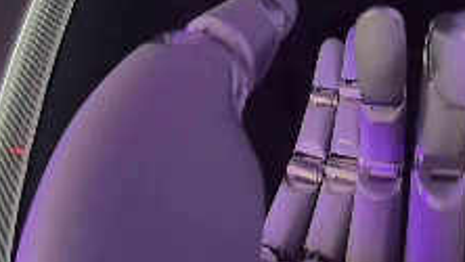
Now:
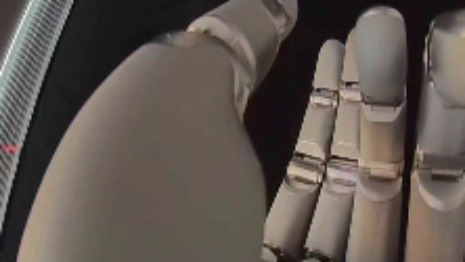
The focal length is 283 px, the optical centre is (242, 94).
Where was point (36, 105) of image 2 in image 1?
[42, 106]
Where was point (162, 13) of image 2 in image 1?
[162, 6]
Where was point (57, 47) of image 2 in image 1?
[60, 47]
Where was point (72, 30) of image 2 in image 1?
[74, 29]
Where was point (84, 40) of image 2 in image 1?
[87, 38]
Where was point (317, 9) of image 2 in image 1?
out of view
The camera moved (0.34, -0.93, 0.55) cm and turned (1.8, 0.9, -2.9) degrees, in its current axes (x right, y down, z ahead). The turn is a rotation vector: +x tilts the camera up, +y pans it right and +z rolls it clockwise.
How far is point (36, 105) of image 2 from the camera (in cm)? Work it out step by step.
In image 1: (42, 106)
Lens distortion: too large to triangulate
Depth by eye ≈ 121.6 cm
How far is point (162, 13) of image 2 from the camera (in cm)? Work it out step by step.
In image 1: (162, 6)
Lens distortion: too large to triangulate
Depth by eye ≈ 102.5 cm
